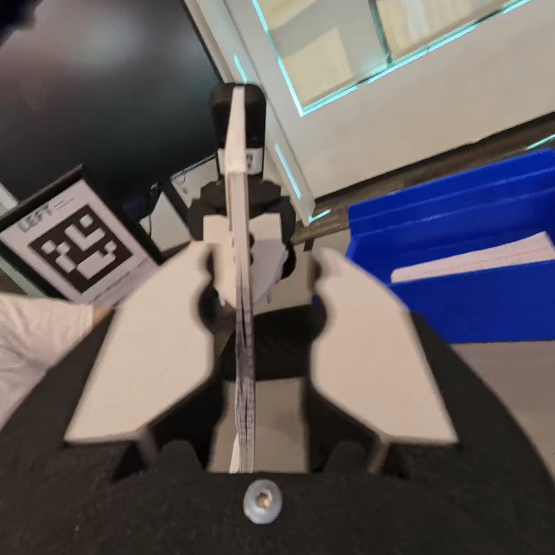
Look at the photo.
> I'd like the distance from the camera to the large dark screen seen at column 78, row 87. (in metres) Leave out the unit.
1.55
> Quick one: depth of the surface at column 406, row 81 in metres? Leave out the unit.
2.34
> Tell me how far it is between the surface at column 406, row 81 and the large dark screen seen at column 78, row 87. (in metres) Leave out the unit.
2.09
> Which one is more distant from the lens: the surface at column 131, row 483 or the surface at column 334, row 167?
surface at column 334, row 167
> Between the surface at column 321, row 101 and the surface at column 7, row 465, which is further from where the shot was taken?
surface at column 321, row 101
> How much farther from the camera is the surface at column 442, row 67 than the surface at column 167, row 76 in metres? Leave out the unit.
0.80
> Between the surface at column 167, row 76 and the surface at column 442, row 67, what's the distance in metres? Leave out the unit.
1.87
